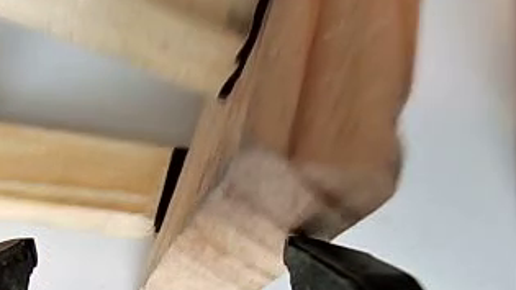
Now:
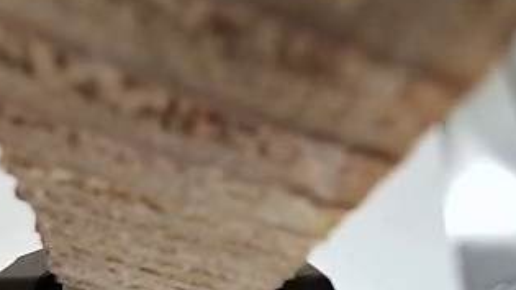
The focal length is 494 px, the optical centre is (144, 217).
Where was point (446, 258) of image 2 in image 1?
out of view
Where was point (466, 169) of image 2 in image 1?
out of view
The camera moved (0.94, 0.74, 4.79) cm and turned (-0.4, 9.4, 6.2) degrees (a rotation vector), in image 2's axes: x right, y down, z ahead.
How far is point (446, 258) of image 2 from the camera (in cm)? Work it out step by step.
Same point in image 1: out of view, so can't triangulate
Estimated depth ≈ 20.1 cm
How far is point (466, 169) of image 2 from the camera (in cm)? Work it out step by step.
Same point in image 1: out of view, so can't triangulate
Estimated depth ≈ 21.3 cm
